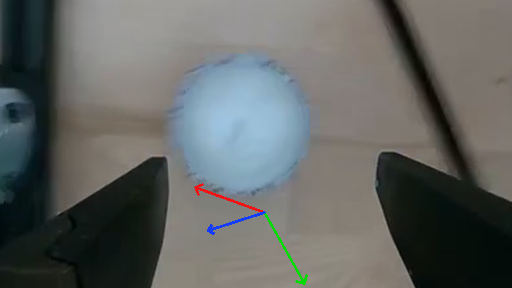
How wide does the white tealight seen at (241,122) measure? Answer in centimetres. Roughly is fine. 6
